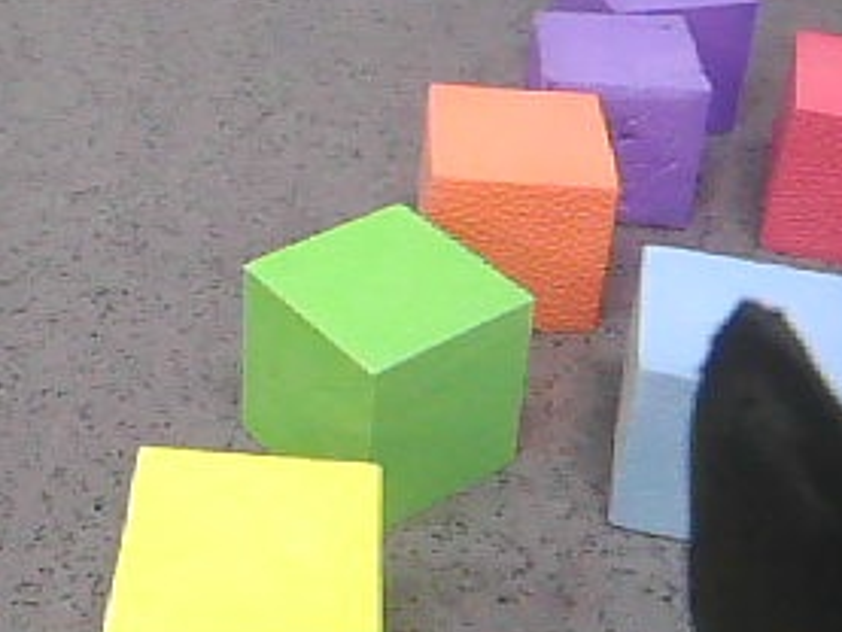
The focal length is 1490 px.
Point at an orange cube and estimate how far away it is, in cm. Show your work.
Position in the image: (518, 165)
Edge pixels: (422, 201), (616, 214)
Size in pixels = √((616 − 422)² + (214 − 201)²) = 194 px
True size ≈ 6.2 cm
Depth = focal length × true size / size in pixels = 1490 × 6.2 / 194 = 47.6 cm
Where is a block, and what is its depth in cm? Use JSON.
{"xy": [247, 615], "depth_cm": 32.4}
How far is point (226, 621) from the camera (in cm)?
32.2
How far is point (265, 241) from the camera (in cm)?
55.1
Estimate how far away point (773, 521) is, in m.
0.093
